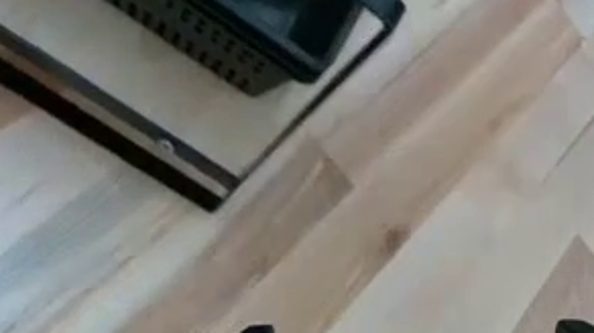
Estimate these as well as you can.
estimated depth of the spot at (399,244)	378 mm
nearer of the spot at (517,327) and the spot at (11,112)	The spot at (11,112)
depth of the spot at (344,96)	400 mm
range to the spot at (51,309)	290 mm
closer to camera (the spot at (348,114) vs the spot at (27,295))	The spot at (27,295)
